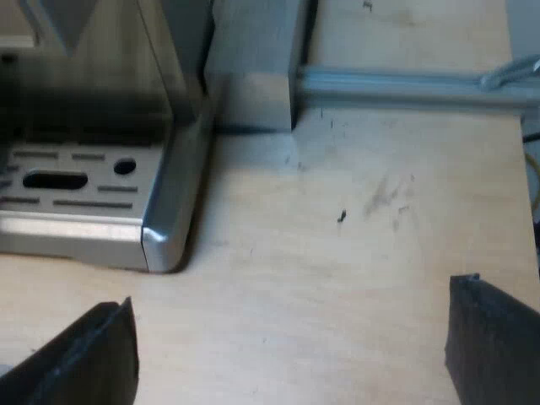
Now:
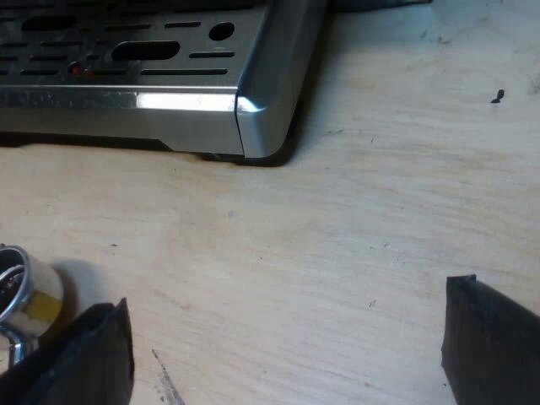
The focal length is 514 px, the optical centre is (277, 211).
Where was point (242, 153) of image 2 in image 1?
[146, 268]
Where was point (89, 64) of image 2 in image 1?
[2, 190]
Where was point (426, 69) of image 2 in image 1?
[290, 190]
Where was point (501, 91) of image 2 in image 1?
[344, 212]
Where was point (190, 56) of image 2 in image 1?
[98, 188]
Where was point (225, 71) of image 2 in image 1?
[131, 204]
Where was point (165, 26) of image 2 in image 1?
[72, 156]
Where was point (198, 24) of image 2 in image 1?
[103, 157]
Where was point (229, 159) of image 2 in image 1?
[133, 269]
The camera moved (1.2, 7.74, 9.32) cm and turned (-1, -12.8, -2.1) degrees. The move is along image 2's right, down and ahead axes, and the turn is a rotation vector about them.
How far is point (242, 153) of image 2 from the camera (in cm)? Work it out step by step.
Match in image 1: (146, 268)
Lens distortion: small
Without the rotation = (146, 268) rotated by (1, 12.8, 2.1) degrees = (262, 255)
Shift in y = 255 - 153 = 102 px
Pixels from centre = 255 - 211 = 44 px
Depth = (focal length * move down - pixels from centre * move ahead) / shift = (514 * 7.74 - 44 * 9.32) / 102 = (3978.36 - 410.08) / 102 = 3568.28 / 102 = 35.0 cm
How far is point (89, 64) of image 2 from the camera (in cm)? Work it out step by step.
Match in image 1: (2, 190)
Lens distortion: small
Without the rotation = (2, 190) rotated by (1, 12.8, 2.1) degrees = (137, 176)
Shift in y = 176 - 64 = 112 px
Pixels from centre = 176 - 211 = -35 px
Depth = (focal length * move down - pixels from centre * move ahead) / shift = (514 * 7.74 - (-35) * 9.32) / 112 = (3978.36 - (-326.2)) / 112 = 4304.56 / 112 = 38.4 cm
